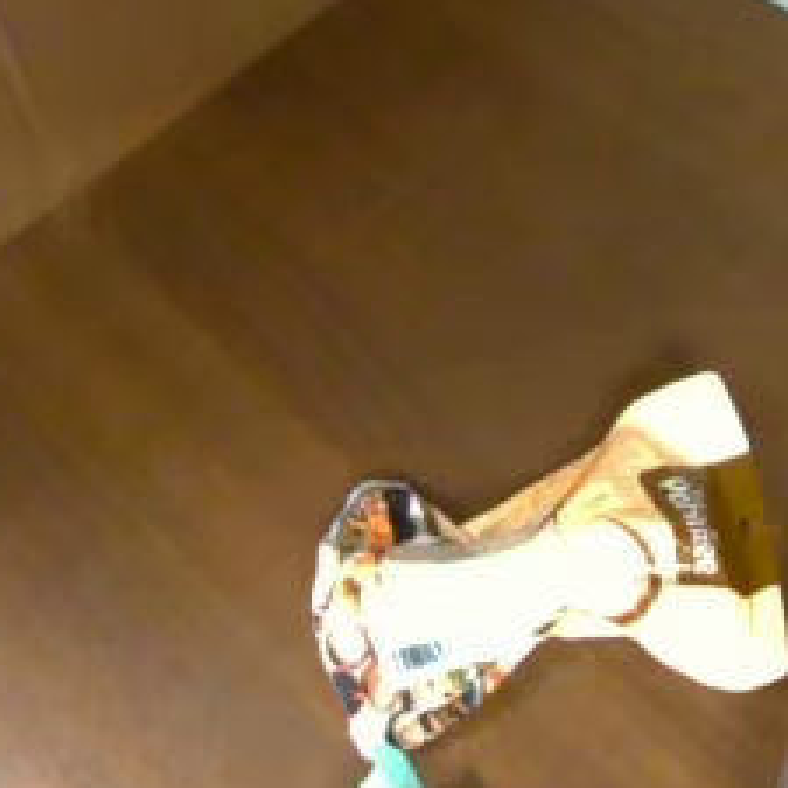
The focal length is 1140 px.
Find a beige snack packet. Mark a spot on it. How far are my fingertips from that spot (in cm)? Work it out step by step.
Where the fingertips would meet: at (447, 777), depth ≈ 9.5 cm
Beige snack packet: at (621, 551), depth ≈ 51.8 cm
Ahead = object depth − fingertip depth = 51.8 − 9.5 = 42.3 cm
Right of the fingertips ≈ 7.5 cm
Down from the fingertips ≈ 4.7 cm
Distance = √(ahead² + right² + down²) = √(42.3² + 7.5² + 4.7²) = 43.2 cm
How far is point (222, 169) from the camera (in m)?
0.693
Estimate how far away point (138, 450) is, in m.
0.596
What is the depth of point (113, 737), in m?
0.521
